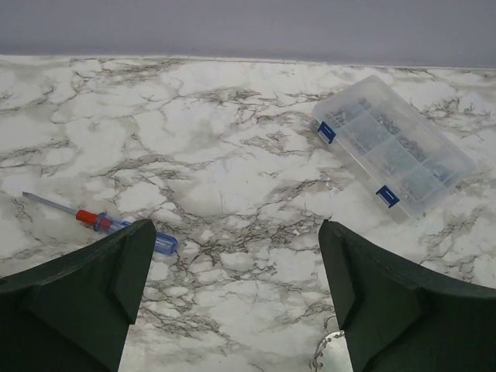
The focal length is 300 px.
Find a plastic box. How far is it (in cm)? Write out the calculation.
Position in the image: (414, 166)
Edge pixels: (338, 92), (443, 197)
Apparent size = √((443 - 338)² + (197 - 92)²) = 148 px
Real size ≈ 20.0 cm
Depth = focal length · real size / apparent size = 300 · 20.0 / 148 = 40.5 cm
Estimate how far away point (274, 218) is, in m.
0.390
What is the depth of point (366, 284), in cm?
9.5
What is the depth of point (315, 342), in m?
0.330
